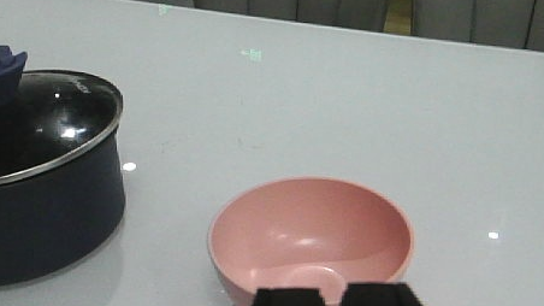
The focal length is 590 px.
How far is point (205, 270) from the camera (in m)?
0.44
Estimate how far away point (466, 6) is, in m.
1.18
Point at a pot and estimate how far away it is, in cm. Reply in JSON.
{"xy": [31, 193], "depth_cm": 38.7}
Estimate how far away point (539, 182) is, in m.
0.55
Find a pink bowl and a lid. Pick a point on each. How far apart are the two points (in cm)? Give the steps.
Pink bowl: pixel (313, 233), depth ≈ 44.5 cm
Lid: pixel (61, 115), depth ≈ 44.1 cm
Difference in the image plane ≈ 20.6 cm
Depth difference = 44.5 - 44.1 = 0.4 cm
Distance = sqrt(difference in the image plane^2 + depth difference^2) = sqrt(20.6^2 + 0.4^2) = 20.6 cm
